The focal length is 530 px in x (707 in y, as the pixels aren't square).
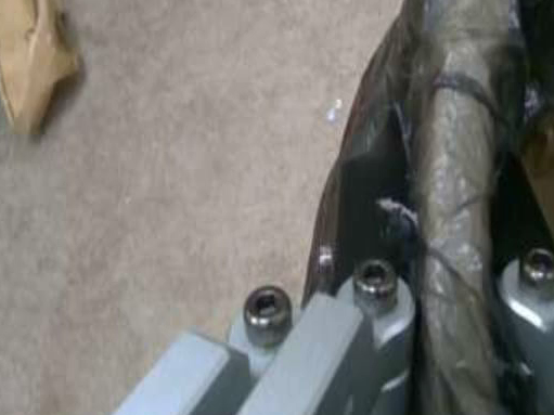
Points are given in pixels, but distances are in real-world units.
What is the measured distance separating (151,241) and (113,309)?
5.7 cm

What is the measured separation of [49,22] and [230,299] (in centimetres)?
31.4

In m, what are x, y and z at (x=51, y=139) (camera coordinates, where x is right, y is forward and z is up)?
(-0.238, 0.600, 0.056)

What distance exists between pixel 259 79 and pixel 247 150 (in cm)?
7.2

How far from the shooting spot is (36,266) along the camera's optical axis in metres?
0.542

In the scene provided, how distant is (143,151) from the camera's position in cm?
57.8

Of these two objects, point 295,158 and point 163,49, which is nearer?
point 295,158

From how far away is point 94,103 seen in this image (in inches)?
24.07

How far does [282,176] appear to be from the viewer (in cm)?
54.4

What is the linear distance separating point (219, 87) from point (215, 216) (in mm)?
124

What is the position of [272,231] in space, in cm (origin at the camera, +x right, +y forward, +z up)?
(-0.2, 52.2, -1.7)

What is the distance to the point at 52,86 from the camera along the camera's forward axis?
0.592 meters

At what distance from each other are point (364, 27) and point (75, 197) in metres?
0.341

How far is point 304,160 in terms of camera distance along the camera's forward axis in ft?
1.795

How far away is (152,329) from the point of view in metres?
0.501

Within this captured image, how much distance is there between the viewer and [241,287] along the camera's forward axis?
0.505 metres

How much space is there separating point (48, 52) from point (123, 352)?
0.263 m

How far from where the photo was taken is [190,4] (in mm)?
654

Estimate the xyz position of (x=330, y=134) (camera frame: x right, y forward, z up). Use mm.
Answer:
(57, 555, 58)

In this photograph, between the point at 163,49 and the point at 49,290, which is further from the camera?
the point at 163,49
